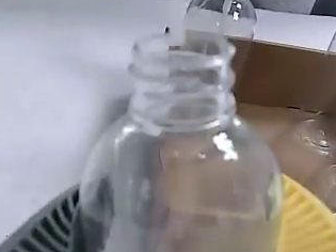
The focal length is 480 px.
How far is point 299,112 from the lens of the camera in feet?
1.071

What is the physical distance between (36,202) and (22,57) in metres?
0.100

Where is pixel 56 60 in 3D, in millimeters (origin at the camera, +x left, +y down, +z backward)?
(69, -40, -296)

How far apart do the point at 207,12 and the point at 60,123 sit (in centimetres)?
10.0

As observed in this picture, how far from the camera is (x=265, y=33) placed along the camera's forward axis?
1.369ft

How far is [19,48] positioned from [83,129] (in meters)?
0.071

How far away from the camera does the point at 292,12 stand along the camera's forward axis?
1.499 feet

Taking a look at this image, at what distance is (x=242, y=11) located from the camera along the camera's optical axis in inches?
9.39

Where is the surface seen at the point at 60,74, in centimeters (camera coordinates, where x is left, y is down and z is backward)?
(6.5, -3.1, -28.9)

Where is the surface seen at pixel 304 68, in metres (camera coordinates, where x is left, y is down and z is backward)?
(-0.088, -0.038, -0.312)

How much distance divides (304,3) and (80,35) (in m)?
0.237

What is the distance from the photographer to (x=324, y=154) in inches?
11.78

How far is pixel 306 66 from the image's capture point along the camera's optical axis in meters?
0.312

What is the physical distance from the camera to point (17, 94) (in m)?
0.270

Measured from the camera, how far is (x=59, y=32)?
12.34 inches

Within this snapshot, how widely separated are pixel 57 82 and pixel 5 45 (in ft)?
0.141

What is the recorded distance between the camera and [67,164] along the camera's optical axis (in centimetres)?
25.1
